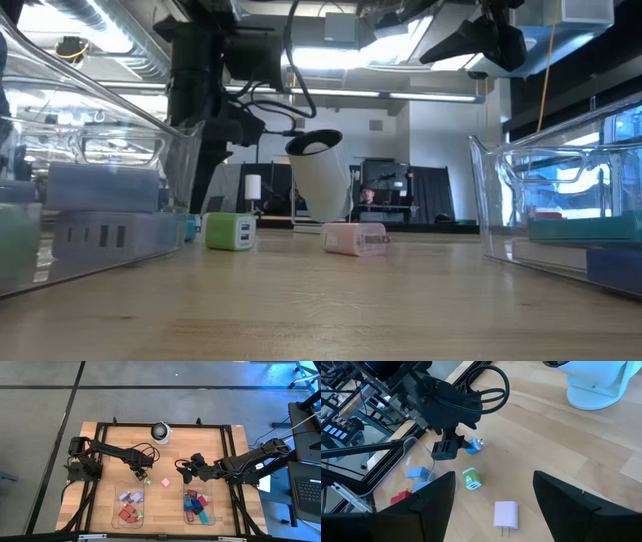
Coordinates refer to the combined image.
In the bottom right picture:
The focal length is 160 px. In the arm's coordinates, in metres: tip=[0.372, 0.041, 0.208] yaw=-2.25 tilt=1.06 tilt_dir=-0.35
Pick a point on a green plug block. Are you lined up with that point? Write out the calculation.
Green plug block: pixel (472, 479)
Where the gripper would land, going straight down: (553, 529)
Gap right in the picture ≈ -0.141 m
Gap up in the picture ≈ 0.107 m
Picture right, in the arm's axes = (cos(yaw), sin(yaw)) = (cos(-2.25), sin(-2.25)) = (-0.628, -0.778)
Picture up, in the arm's axes = (-sin(yaw), cos(yaw)) = (0.778, -0.628)
Move = gap right · picture right + gap up · picture up = -0.141 · (-0.628, -0.778) + 0.107 · (0.778, -0.628) = (0.172, 0.043) m
Target = tip + move = (0.372, 0.041) + (0.172, 0.043) = (0.544, 0.084) m
Distance to move = √(0.172² + 0.043²) = 0.177 m
Lined up (within 0.02 m)? 0.177 ≥ 0.02, so no
